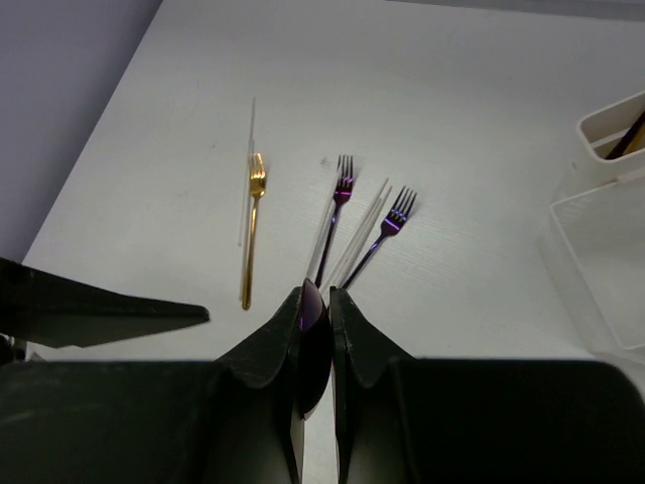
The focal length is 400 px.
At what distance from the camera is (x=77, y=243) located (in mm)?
662

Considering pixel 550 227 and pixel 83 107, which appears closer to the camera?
pixel 550 227

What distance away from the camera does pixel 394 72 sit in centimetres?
52.3

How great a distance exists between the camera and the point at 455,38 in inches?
19.82

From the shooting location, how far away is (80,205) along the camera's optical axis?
2.248ft

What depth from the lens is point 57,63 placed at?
2.206 ft

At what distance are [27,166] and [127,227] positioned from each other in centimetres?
23.8

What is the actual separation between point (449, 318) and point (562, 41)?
0.343 metres

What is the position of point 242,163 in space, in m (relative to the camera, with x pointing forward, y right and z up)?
(0.576, -0.111, 0.111)

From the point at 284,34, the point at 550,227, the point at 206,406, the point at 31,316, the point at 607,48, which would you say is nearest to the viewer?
the point at 206,406

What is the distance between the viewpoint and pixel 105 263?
0.624 meters

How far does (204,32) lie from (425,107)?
17.02 inches

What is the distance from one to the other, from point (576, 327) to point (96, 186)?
724 mm

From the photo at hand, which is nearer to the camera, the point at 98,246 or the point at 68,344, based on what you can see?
the point at 68,344

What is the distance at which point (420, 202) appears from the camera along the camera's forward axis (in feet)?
1.517

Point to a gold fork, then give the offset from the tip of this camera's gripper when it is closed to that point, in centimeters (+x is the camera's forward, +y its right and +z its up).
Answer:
(253, 207), offset (39.8, -9.0, 6.6)

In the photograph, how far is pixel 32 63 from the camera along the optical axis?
0.642m

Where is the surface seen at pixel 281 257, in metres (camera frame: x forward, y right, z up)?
(0.510, -0.048, -0.022)
